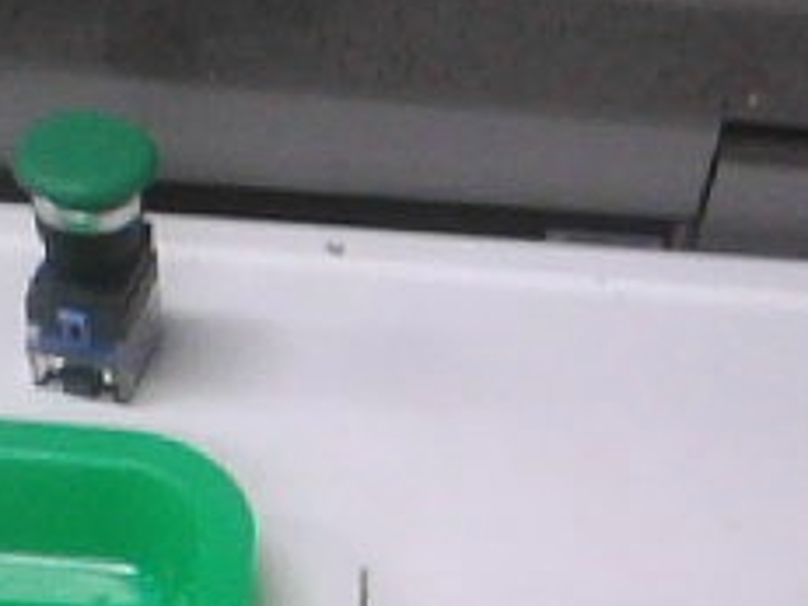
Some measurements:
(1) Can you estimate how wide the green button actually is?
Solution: 3.6 cm
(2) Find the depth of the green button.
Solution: 45.1 cm
